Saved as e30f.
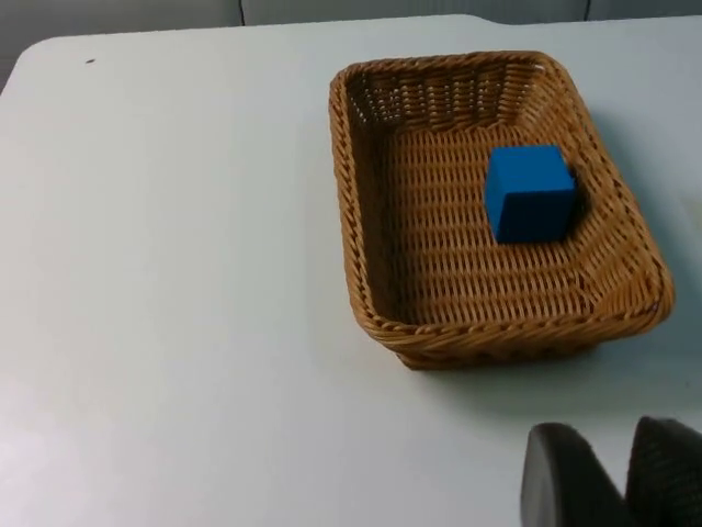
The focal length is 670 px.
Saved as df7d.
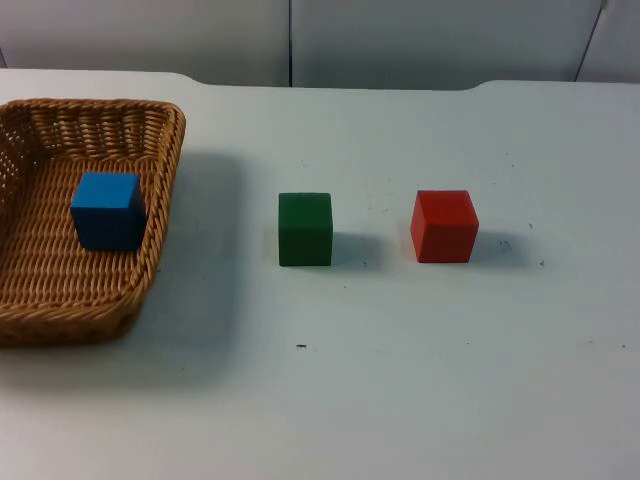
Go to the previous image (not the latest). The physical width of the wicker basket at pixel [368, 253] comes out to 198 millimeters.
